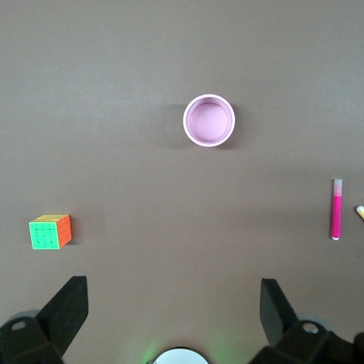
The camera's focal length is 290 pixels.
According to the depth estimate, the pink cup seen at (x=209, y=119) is 60 centimeters from the camera.
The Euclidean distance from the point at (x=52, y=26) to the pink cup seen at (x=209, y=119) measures 37 centimeters.
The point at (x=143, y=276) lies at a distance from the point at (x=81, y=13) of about 57 centimeters.
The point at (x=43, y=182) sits 66 centimeters from the camera.
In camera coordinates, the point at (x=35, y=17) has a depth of 60 centimeters.
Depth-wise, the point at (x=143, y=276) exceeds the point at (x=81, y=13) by 9 centimeters.
